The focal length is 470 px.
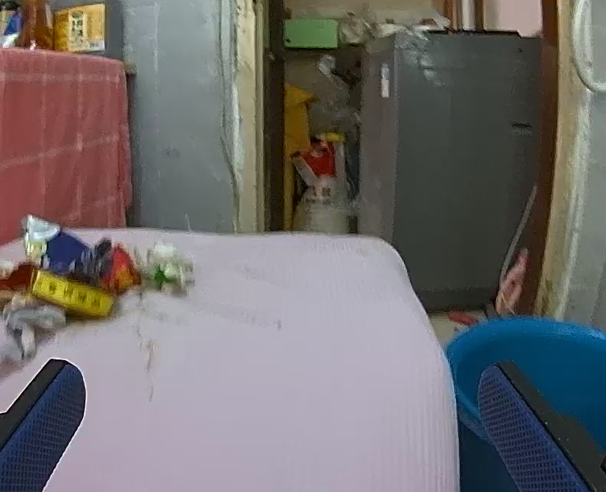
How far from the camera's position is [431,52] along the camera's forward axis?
1.171 meters

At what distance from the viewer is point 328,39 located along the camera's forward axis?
185.3 centimetres

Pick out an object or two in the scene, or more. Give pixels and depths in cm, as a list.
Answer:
- blue bucket (572, 388): 48.8 cm
- grey appliance (450, 161): 126.6 cm
- oil jug (83, 13): 74.0 cm

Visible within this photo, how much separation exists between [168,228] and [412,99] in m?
0.730

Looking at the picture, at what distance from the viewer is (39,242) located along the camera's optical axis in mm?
347

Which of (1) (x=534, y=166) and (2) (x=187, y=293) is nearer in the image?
(2) (x=187, y=293)

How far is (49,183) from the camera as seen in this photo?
1.915ft

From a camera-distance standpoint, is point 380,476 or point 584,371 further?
point 584,371

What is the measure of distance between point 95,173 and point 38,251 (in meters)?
0.415

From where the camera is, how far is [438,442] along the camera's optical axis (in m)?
0.227

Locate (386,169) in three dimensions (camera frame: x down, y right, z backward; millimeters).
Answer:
(-224, 248, -1355)

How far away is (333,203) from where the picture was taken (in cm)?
184.8

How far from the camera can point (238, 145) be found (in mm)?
910

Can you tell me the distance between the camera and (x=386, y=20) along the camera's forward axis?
199.0cm

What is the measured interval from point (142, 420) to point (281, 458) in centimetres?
7.5

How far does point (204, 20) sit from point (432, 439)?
33.53 inches

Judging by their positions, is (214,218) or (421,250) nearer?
(214,218)

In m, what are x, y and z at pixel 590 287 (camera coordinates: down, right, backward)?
(0.105, 0.688, -0.968)
